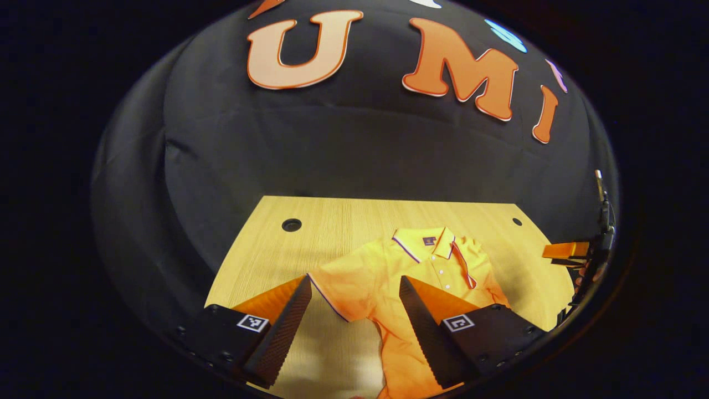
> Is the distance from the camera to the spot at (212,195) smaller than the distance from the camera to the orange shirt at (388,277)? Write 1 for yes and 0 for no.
0
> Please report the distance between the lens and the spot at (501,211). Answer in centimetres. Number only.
55.9
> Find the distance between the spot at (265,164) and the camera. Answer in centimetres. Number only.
45.5
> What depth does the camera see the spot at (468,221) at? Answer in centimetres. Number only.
49.9
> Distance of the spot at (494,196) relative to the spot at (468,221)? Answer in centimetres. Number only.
24.1
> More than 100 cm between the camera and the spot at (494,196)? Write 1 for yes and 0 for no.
0
